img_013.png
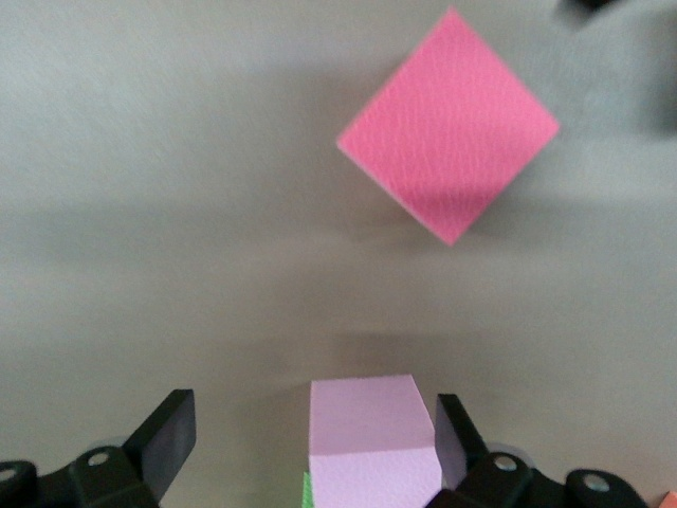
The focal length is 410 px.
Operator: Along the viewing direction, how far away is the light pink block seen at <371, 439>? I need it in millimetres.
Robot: 181 mm.
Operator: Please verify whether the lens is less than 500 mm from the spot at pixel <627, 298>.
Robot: Yes.
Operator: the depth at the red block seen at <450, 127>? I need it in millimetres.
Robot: 148 mm.
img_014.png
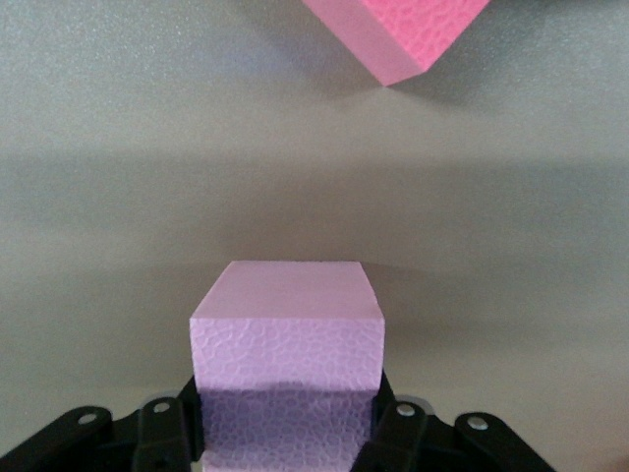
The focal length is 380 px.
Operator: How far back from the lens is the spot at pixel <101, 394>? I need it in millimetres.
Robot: 193 mm.
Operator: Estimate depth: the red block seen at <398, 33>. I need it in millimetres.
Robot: 93 mm.
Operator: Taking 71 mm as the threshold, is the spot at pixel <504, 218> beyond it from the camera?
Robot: Yes.
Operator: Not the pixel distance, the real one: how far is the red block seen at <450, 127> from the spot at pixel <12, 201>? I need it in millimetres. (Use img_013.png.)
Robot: 215 mm.
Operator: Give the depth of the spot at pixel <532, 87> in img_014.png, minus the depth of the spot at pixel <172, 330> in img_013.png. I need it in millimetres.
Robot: -75 mm.
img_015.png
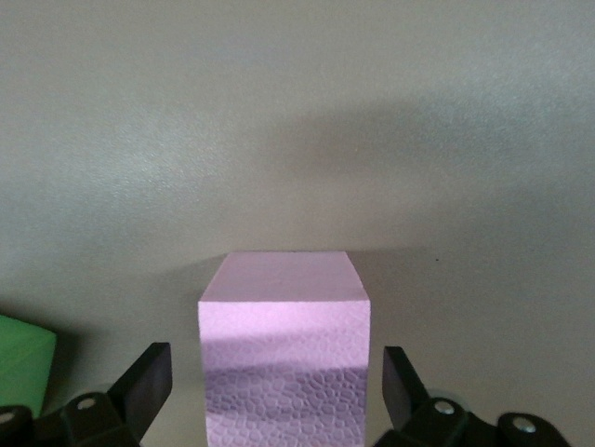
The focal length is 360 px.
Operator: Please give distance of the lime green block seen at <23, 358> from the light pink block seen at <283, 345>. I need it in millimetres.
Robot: 135 mm.
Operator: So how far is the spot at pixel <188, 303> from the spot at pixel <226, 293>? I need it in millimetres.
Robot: 70 mm.
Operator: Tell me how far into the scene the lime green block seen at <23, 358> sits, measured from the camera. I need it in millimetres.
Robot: 169 mm.
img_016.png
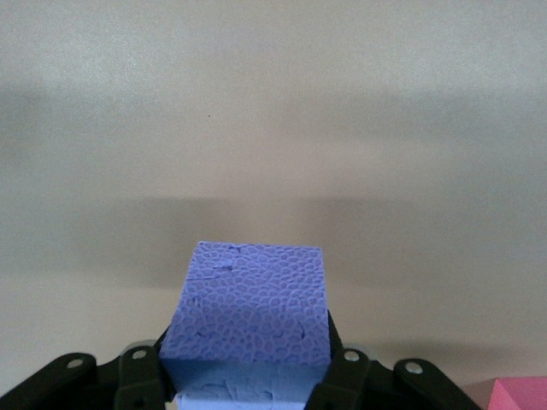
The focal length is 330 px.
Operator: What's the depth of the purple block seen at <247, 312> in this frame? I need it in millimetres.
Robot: 124 mm.
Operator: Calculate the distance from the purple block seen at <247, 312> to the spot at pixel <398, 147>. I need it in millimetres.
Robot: 187 mm.
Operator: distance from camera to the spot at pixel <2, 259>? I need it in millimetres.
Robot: 281 mm.
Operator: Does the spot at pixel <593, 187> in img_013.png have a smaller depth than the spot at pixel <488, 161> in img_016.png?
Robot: Yes.
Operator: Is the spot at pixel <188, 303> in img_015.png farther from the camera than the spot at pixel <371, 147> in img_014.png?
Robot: Yes.
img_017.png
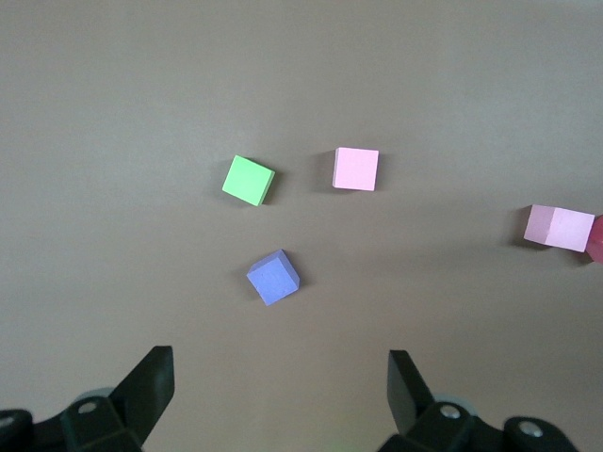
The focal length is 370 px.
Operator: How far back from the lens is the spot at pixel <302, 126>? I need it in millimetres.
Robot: 602 mm.
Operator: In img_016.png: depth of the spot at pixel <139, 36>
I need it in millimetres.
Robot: 224 mm.
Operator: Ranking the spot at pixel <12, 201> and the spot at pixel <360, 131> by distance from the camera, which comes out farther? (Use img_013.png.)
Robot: The spot at pixel <12, 201>.
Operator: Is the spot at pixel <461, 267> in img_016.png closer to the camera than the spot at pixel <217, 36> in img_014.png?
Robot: No.
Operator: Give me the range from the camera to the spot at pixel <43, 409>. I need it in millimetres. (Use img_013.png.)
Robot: 235 mm.
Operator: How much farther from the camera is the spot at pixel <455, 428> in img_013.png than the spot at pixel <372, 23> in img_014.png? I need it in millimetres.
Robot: 27 mm.
